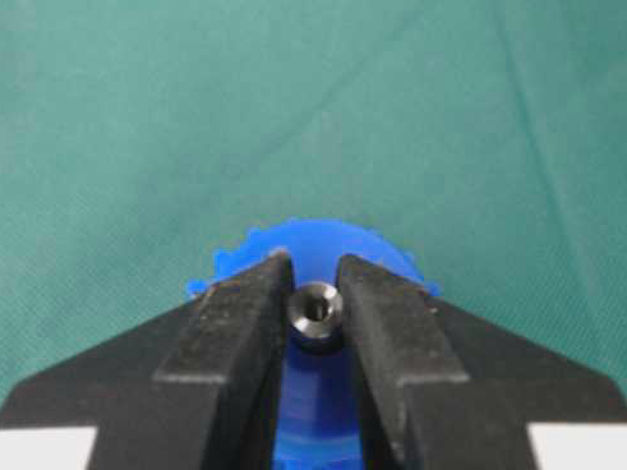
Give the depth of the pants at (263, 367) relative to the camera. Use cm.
The camera can't see the pants from here.
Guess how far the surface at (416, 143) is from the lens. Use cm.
Roughly 24.5 centimetres
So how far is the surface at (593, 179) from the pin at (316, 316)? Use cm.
Roughly 12.9 centimetres
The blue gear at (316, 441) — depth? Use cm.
Roughly 15.7 centimetres
